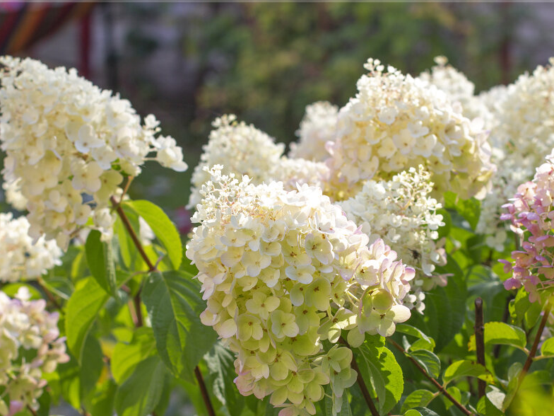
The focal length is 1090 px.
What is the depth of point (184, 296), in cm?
97.3
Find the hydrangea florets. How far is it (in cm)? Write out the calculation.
Location: (290, 289)
Opposite edges: (219, 169), (346, 385)
Apparent size = sqrt((346 - 219)**2 + (385 - 169)**2) = 251 px
Physical size ~ 18.1 cm
Depth = focal length * physical size / apparent size = 1090 * 18.1 / 251 = 78.6 cm
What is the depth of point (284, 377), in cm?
78.7
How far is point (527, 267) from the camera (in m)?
0.87
